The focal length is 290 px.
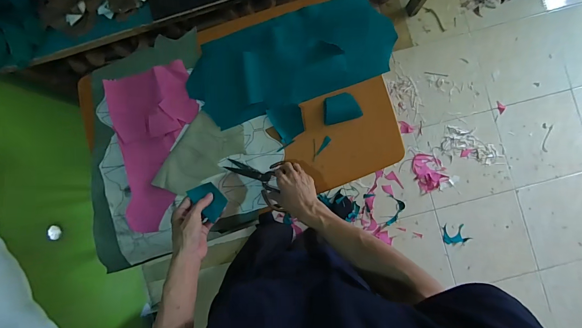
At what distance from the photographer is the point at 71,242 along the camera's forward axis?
1065 millimetres

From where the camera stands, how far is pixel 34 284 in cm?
96.3

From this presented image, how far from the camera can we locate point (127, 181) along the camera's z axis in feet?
2.373

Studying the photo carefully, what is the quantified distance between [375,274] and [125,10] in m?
0.943

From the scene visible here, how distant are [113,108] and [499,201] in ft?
5.281

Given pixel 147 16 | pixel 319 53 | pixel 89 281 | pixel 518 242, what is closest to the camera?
pixel 319 53

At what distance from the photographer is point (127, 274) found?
1222 mm

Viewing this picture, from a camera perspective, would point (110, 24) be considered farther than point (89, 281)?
No

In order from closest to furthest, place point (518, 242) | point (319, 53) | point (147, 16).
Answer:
point (319, 53), point (147, 16), point (518, 242)

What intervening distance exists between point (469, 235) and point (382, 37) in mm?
1116

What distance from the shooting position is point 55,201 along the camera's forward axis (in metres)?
1.004

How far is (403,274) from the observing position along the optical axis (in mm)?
413

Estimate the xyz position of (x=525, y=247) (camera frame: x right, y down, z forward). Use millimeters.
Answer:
(1107, 392, 1381)

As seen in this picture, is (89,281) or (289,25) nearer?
(289,25)

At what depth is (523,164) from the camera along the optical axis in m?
1.387

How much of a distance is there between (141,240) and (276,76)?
514mm

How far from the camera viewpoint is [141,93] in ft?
2.396

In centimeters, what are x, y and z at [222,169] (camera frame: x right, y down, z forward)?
(-16.7, 1.4, 71.4)

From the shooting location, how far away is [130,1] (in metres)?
0.828

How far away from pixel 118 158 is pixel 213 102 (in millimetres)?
277

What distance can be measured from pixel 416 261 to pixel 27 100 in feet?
5.437

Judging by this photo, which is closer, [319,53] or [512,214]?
[319,53]

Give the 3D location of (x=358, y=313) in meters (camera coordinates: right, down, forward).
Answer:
(0.078, 0.174, 0.342)
